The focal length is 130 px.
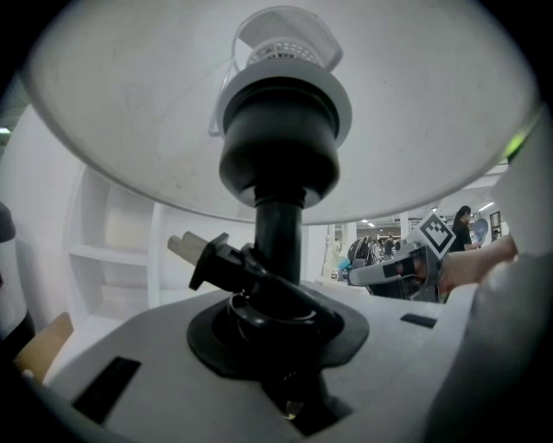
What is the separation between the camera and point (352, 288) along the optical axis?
2.999ft

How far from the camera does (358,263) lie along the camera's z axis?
3.645ft

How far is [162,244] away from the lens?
17.92 inches

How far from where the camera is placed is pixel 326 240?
4.335ft

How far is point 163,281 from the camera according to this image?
44.1 centimetres

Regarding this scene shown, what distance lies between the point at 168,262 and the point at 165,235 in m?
0.12

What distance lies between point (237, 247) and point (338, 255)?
3.760 ft

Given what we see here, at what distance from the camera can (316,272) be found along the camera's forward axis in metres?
1.17

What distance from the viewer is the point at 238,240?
27.78 inches

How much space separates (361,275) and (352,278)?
0.01m

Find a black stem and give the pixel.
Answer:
(279,231)

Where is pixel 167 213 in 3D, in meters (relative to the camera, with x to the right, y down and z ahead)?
(-0.482, -0.032, 0.476)

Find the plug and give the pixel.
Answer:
(200,255)

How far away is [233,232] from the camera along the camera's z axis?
2.271 feet

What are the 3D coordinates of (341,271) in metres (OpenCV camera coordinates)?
(0.604, 0.471, 1.092)

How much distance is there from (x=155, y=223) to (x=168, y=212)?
0.08m
